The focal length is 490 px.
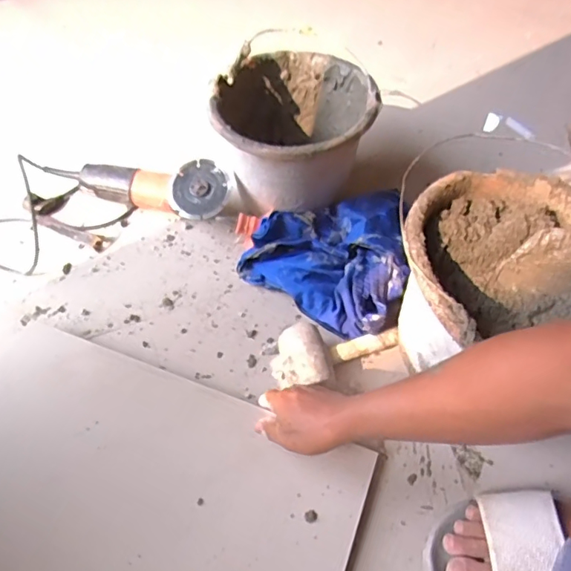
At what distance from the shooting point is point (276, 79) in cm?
85.4

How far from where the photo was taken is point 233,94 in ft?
2.634

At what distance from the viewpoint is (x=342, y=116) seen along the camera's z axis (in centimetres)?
83.9

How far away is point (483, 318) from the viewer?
0.546 metres

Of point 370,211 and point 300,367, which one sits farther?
point 370,211

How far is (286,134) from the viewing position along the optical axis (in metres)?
0.899

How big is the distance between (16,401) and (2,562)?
0.173 metres

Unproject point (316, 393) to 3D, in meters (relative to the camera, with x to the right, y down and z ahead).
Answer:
(0.032, 0.112, 0.517)

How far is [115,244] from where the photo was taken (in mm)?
803

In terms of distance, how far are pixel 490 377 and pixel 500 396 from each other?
0.045ft

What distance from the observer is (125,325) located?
706 mm

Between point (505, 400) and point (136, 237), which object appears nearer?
point (505, 400)

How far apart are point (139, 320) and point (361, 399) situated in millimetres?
381

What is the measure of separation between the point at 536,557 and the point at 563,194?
1.236ft

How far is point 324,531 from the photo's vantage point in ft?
1.690

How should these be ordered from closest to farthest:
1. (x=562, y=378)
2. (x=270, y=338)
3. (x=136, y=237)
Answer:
1. (x=562, y=378)
2. (x=270, y=338)
3. (x=136, y=237)

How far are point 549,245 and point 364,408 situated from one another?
0.275m

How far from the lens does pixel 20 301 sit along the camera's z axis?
0.731m

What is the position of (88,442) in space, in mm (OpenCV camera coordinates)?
(-227, 181, 576)

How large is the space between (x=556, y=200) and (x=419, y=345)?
230 mm

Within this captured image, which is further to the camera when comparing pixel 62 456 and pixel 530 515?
pixel 62 456

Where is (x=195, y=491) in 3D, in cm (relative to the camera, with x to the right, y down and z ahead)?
(-9.8, 22.4, 54.2)

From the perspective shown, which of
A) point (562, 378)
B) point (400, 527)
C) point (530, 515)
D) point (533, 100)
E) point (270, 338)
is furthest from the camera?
point (533, 100)
